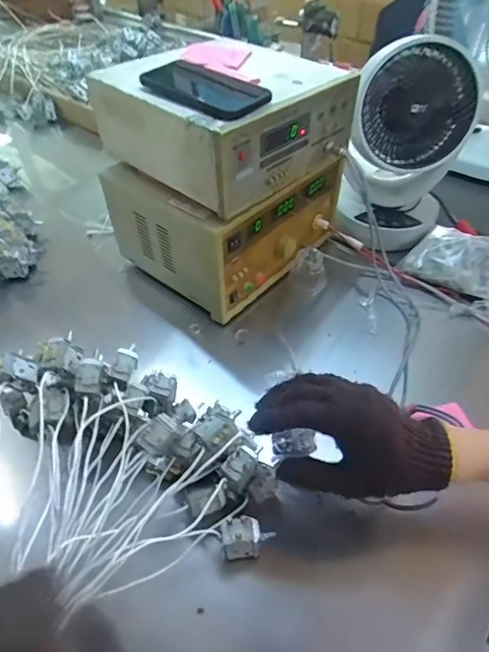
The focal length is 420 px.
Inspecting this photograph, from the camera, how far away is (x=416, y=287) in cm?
72.6

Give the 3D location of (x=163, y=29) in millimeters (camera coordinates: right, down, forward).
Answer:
(-312, -1143, 1657)

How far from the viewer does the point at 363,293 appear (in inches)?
27.92

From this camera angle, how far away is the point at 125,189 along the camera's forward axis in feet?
2.041

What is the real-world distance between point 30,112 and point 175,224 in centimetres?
79.2

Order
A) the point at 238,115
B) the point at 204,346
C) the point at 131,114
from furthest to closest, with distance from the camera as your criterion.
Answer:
the point at 204,346
the point at 131,114
the point at 238,115

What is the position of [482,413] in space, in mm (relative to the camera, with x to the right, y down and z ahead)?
(382, 140, 665)

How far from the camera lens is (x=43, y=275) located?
30.21 inches

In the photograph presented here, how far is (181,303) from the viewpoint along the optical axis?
0.711m

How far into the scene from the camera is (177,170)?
0.542 metres

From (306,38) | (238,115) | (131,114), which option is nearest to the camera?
(238,115)

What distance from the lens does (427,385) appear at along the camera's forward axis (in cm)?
67.6

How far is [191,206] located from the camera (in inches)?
22.34

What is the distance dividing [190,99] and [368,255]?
408 mm

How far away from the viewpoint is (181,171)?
21.14 inches

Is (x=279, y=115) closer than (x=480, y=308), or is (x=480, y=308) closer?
(x=279, y=115)

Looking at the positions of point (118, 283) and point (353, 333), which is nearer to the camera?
point (353, 333)

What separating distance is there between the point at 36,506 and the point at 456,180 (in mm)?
994

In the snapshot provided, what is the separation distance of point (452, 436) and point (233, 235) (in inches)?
14.05

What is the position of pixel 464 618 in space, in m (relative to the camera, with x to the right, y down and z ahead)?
(0.248, 0.331, 0.464)

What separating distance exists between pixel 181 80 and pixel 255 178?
14.1 cm

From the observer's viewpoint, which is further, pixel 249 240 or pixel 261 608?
pixel 249 240

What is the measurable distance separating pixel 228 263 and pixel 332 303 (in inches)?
7.83
